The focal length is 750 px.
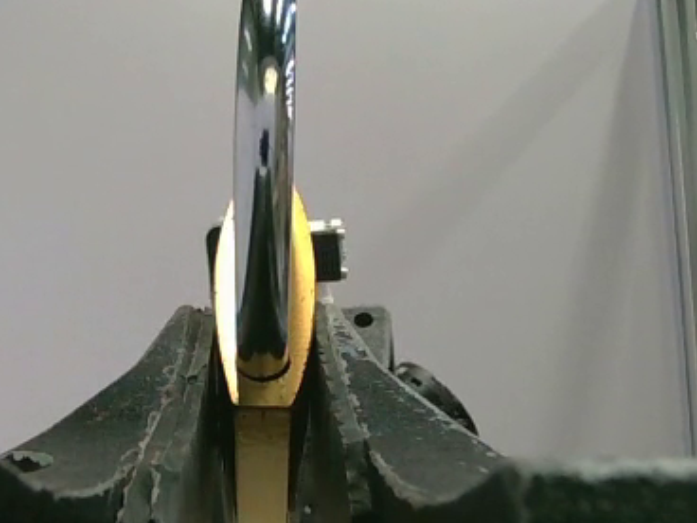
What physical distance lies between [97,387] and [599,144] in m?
0.551

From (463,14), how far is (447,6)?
17 mm

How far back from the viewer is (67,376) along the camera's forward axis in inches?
26.66

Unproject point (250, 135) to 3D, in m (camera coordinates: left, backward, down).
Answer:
(0.013, -0.095, -0.016)

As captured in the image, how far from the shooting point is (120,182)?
68.8cm

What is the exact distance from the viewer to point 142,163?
0.692m

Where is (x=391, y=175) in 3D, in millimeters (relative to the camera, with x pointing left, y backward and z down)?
(-40, -737, -85)

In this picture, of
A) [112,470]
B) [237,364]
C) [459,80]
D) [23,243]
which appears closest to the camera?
[112,470]

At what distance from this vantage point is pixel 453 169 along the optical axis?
749 mm

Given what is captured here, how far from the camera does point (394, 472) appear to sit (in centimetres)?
6.9

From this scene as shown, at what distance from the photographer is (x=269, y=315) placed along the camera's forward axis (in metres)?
0.100

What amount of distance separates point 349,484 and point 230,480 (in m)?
0.051

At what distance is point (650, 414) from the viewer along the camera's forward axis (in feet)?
2.578

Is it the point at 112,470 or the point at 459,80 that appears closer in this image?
the point at 112,470

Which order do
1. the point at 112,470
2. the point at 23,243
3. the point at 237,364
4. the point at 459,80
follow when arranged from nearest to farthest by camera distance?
the point at 112,470 < the point at 237,364 < the point at 23,243 < the point at 459,80

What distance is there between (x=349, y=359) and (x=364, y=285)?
0.621 metres

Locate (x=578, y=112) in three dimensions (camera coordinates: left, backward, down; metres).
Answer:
(-0.231, -0.774, -0.151)

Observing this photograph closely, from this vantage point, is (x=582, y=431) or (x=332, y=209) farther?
(x=582, y=431)

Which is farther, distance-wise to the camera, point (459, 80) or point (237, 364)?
point (459, 80)

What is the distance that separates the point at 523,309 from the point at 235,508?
67.1cm

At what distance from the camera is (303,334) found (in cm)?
11.1

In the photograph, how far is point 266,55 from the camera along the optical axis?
0.096 meters

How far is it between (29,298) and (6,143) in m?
0.149
